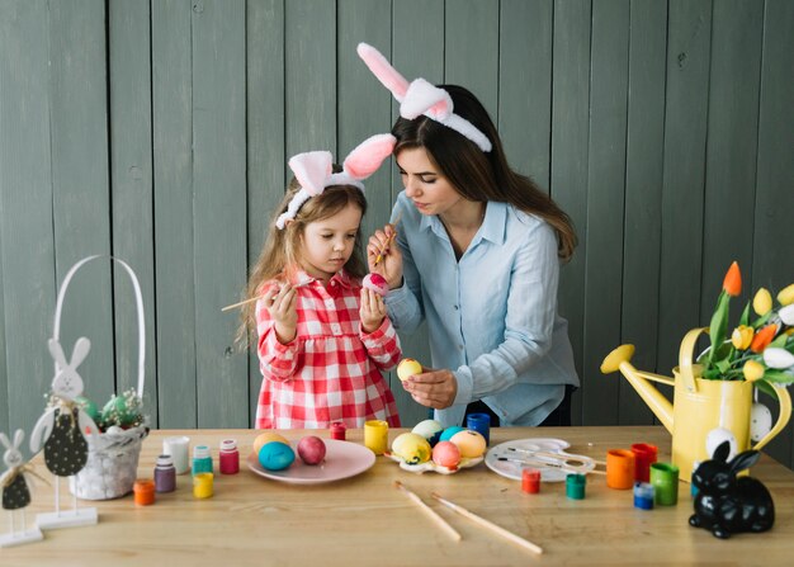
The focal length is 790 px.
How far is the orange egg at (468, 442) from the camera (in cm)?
153.6
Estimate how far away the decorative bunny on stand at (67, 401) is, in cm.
127.6
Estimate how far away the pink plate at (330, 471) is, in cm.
151.7
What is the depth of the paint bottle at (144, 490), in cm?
136.3
